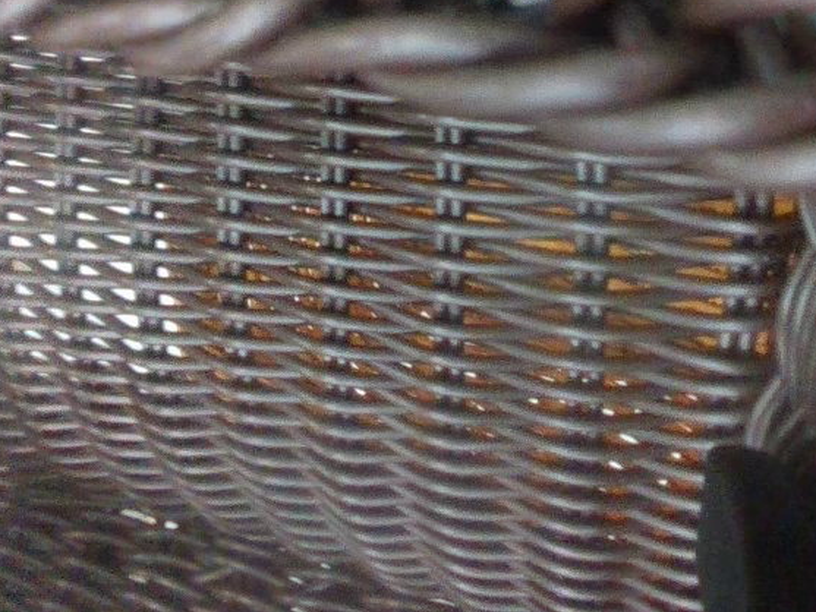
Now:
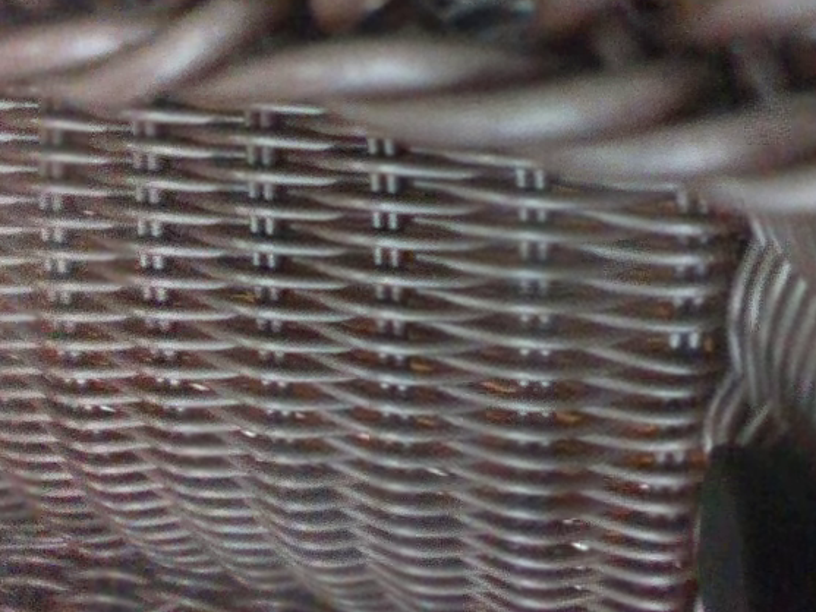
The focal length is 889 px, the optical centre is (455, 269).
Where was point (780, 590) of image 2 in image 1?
on the gripper
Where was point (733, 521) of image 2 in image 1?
on the gripper
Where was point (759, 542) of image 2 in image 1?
on the gripper
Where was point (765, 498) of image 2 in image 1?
on the gripper
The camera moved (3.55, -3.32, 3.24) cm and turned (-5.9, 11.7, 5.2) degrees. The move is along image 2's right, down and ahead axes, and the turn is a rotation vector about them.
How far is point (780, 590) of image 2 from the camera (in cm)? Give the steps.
Match in image 1: it moves with the camera, so can't triangulate
Depth by eye ≈ 8.8 cm
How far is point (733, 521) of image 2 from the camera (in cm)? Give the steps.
Match in image 1: it moves with the camera, so can't triangulate
Depth by eye ≈ 10.9 cm
